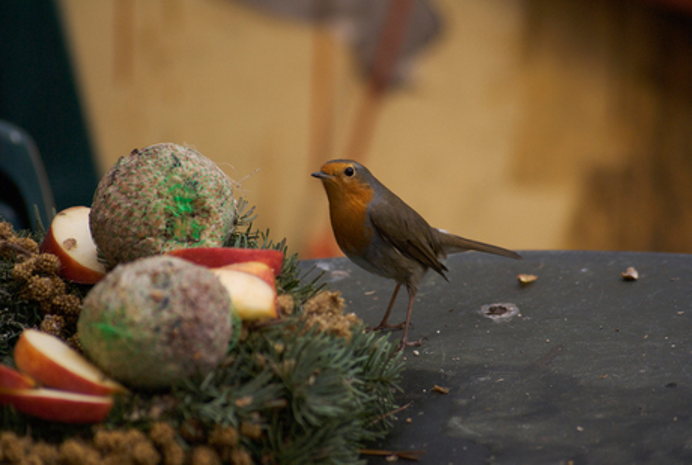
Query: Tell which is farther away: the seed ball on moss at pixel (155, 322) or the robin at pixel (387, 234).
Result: The robin
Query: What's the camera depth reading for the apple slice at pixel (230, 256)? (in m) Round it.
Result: Roughly 0.41 m
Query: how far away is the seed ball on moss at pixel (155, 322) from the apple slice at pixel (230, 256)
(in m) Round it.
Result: Roughly 0.06 m
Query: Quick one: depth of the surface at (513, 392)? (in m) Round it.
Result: Roughly 0.43 m
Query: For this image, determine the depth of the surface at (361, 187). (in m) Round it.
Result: Roughly 0.54 m
